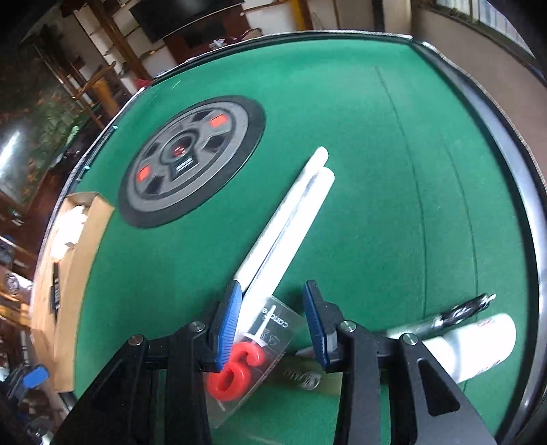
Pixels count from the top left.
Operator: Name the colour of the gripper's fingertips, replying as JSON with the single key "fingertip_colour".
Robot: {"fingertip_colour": "blue"}
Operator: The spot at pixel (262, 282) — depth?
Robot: The depth of the spot at pixel (262, 282) is 5.1 inches.
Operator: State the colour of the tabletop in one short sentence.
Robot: The tabletop is green.
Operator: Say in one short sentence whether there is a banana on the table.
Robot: No, there is no banana on the table.
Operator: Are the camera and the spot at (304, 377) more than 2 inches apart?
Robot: Yes.
